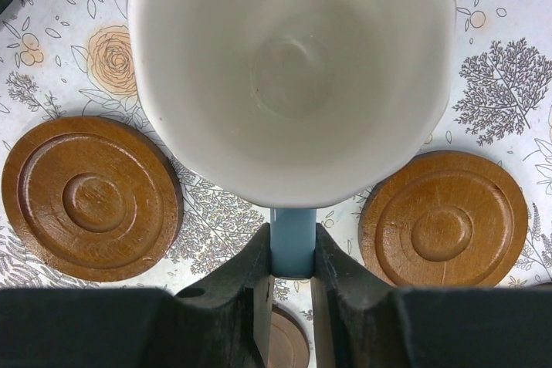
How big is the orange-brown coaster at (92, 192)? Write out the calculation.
Real span ≈ 11.0 cm
Edge pixels: (8, 159), (175, 235)
Span in pixels = √((175 − 8)² + (235 − 159)²) = 183 px
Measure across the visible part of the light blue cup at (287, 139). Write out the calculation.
Real span ≈ 7.1 cm
Edge pixels: (162, 139), (425, 139)
Span in pixels = 425 − 162 = 263 px
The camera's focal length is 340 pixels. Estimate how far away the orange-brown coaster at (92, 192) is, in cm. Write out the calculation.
Depth = focal length × real span ÷ span in pixels = 340 × 11.0 ÷ 183 = 20.4 cm
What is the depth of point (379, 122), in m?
0.094
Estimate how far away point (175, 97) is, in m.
0.089
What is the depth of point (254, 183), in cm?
9.4
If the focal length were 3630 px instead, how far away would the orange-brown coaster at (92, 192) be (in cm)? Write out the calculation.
Depth = focal length × real span ÷ span in pixels = 3630 × 11.0 ÷ 183 = 218.2 cm
